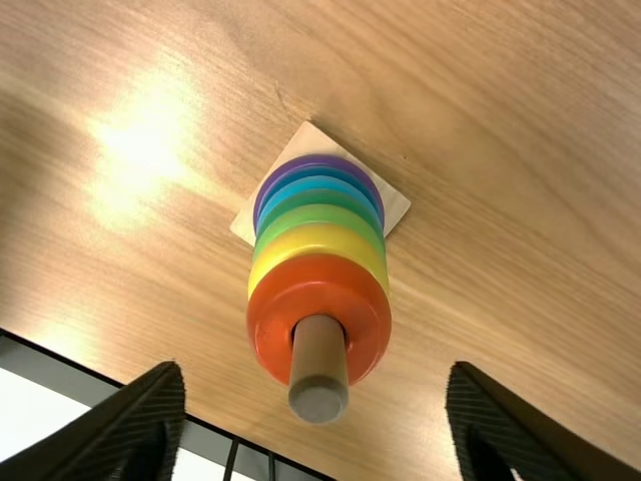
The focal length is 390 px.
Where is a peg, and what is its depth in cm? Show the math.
Location: (318, 351)
Endpoints: (290, 369), (347, 369)
Size in the image = 347 - 290 = 57 px
Physical size ≈ 1.4 cm
Depth = focal length * physical size / size in the image = 390 * 1.4 / 57 = 9.6 cm
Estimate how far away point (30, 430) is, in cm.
33.4
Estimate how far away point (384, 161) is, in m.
0.25
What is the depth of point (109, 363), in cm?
30.6
